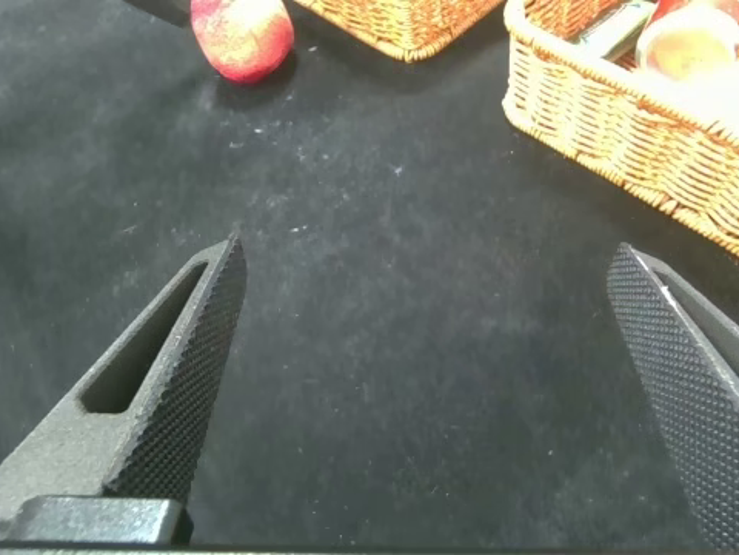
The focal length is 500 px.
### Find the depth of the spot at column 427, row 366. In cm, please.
25.2 cm.

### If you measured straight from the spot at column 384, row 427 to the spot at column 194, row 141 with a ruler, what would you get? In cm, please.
26.1 cm.

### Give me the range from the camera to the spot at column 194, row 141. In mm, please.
379 mm.

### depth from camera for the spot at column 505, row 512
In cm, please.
21.1 cm.

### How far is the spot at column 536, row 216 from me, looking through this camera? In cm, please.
28.2 cm.

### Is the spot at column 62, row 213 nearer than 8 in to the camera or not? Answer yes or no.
No.

